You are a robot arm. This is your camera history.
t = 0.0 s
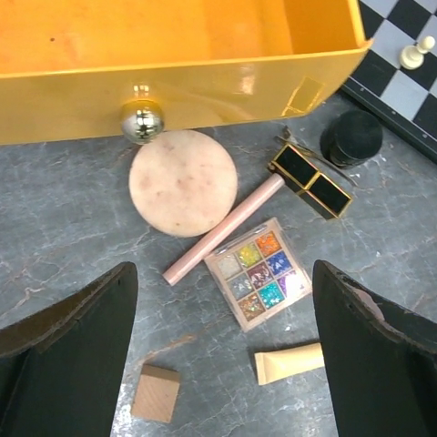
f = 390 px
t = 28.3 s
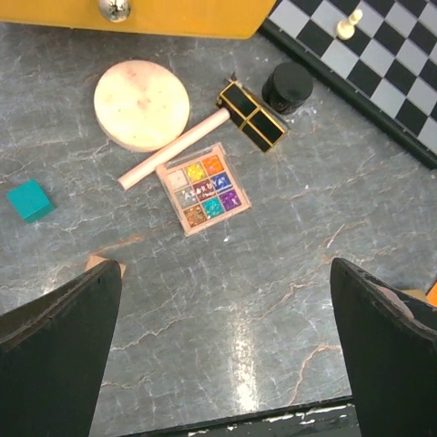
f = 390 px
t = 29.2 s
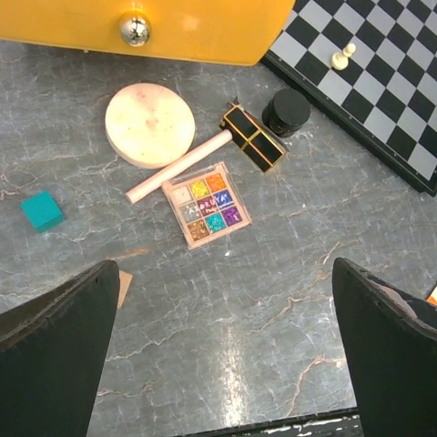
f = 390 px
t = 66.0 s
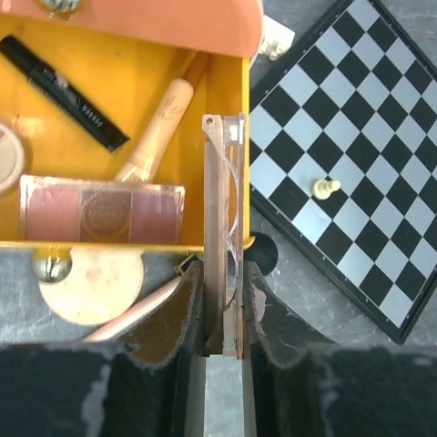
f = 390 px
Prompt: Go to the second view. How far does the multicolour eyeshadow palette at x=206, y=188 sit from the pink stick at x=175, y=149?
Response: approx 0.048 m

